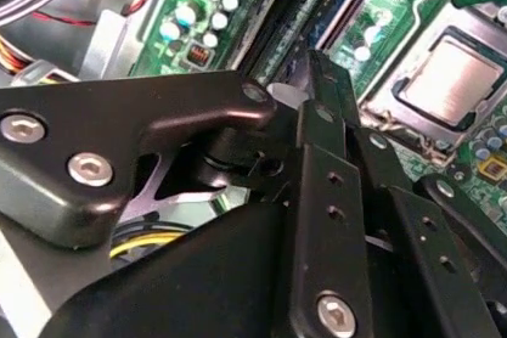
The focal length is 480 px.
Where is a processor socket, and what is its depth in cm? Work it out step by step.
Location: (468, 60)
Endpoints: (397, 136), (499, 25)
Apparent span = √((499 − 397)² + (136 − 25)²) = 151 px
Real span ≈ 6.3 cm
Distance from the camera = focal length × real span ÷ apparent span = 480 × 6.3 ÷ 151 = 20.0 cm
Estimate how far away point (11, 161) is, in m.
0.07
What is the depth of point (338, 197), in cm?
9.1
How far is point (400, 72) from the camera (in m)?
0.20
